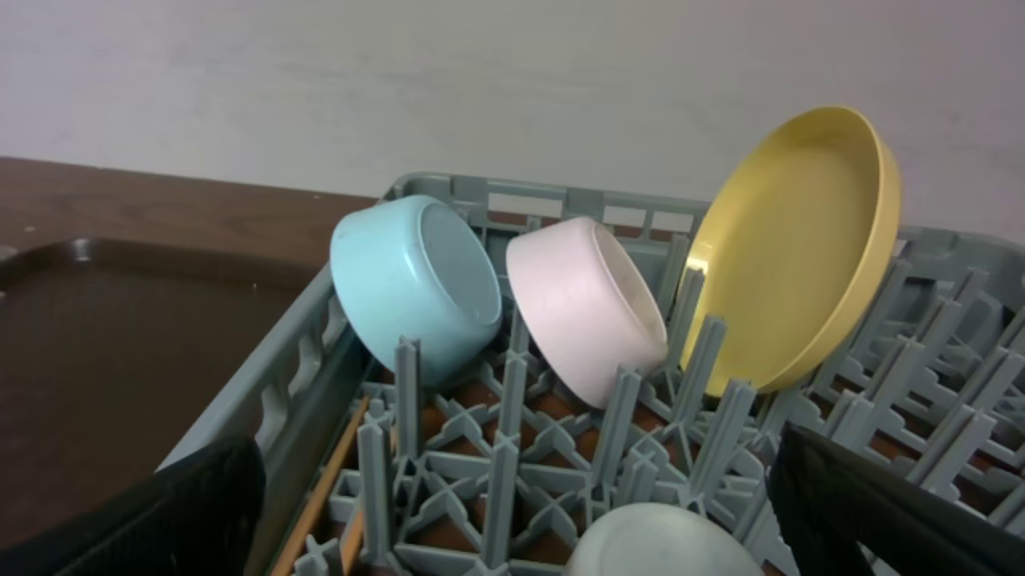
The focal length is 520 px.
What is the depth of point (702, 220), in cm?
43.5
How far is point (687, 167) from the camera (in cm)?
57.1
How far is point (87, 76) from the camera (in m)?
0.58
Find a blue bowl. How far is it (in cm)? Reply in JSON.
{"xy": [410, 264], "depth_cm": 27.2}
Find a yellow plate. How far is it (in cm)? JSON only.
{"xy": [791, 250], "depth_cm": 33.6}
